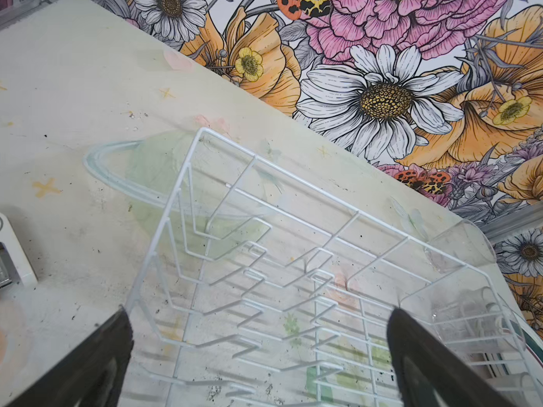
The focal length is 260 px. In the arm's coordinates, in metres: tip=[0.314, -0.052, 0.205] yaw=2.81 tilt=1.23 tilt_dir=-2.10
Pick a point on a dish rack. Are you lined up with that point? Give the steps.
Dish rack: at (274, 279)
Where the gripper would land if lowered vertically: (148, 384)
Offset right in the picture ≈ 0.126 m
Offset up in the picture ≈ 0.106 m
Picture right, in the arm's axes = (cos(yaw), sin(yaw)) = (cos(2.81), sin(2.81)) = (-0.946, 0.326)
Picture up, in the arm's axes = (-sin(yaw), cos(yaw)) = (-0.326, -0.946)
Move = offset right × picture right + offset up × picture up = 0.126 × (-0.946, 0.326) + 0.106 × (-0.326, -0.946) = (-0.154, -0.059) m
New position = tip + move = (0.314, -0.052) + (-0.154, -0.059) = (0.160, -0.111) m
Distance to move = √((-0.154)² + (-0.059)²) = 0.165 m
Lined up (within 0.02 m)? 0.165 ≥ 0.02, so no
